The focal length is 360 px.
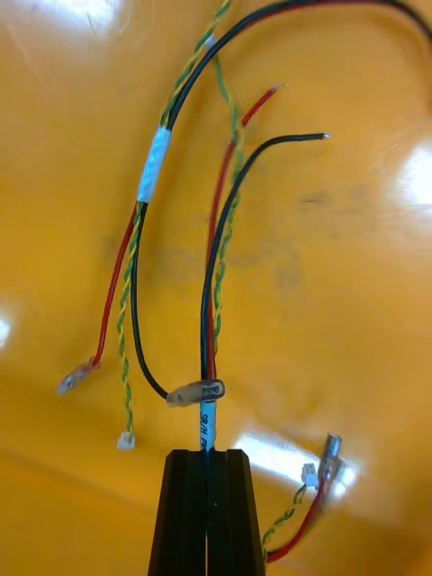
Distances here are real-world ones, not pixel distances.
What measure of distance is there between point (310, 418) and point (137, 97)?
0.456ft

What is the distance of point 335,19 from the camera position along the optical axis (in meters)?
0.11

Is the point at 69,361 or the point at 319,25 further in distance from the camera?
the point at 69,361

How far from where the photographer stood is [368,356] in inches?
5.53

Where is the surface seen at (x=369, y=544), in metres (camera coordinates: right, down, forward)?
(0.077, 0.124, 0.169)

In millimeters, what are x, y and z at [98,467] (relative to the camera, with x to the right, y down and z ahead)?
(-49, 80, 157)

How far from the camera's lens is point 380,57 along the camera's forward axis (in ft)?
0.36

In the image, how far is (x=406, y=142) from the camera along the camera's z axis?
0.387ft

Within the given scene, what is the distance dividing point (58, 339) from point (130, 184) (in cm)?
6.7

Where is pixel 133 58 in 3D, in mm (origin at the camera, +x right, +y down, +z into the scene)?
(-24, -73, 112)

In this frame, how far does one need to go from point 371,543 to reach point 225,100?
0.20 meters

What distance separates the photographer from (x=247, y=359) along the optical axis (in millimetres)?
141

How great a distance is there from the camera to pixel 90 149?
0.12m

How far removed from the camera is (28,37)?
0.363 ft

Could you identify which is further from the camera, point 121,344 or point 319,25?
point 121,344

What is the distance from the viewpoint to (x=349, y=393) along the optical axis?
14.5 centimetres

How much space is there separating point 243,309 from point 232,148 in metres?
0.06

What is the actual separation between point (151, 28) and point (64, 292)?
9.4cm

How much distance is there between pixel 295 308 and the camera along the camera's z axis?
135 millimetres

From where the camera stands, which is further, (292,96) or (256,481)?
(256,481)

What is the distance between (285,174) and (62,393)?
0.12 m
